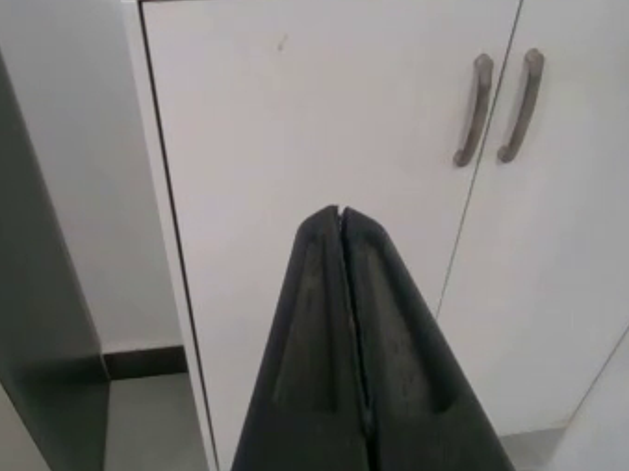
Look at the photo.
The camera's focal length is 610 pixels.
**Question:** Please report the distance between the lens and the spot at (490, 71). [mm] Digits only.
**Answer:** 403

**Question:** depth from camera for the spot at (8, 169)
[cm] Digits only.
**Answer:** 57.1

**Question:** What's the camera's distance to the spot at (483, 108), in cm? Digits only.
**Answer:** 41.7

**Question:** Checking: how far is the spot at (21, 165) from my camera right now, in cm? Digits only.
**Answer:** 61.0

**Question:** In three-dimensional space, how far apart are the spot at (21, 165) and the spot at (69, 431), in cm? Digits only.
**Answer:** 31.2

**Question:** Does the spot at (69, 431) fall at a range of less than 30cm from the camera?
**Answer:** No.

